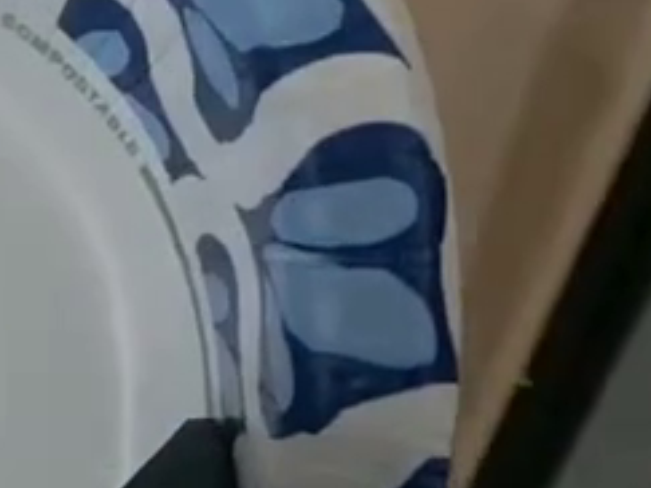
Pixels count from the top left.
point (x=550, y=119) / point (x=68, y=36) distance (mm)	86
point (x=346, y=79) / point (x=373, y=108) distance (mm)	4
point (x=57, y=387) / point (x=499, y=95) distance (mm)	88
